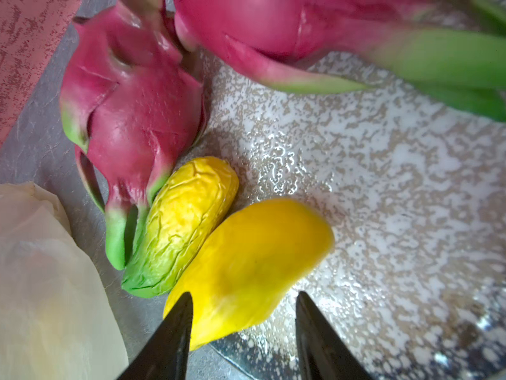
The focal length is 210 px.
[INFO] distance from camera to the speckled plate seen at (401, 197): 11.6cm
[INFO] L/R offset from the fingertips to the green-and-yellow mango seen at (180, 227): Left by 3.9cm
[INFO] left-right and up-down from the gripper's centerline to the speckled plate seen at (401, 197): Right by 8.7cm / up by 3.1cm
[INFO] the yellow mango seen at (252, 262) gripper-relative location: Right by 0.5cm / up by 0.8cm / forward by 1.7cm
[INFO] the green-and-yellow mango seen at (180, 227) along-axis offset from the gripper tips: 4.9cm
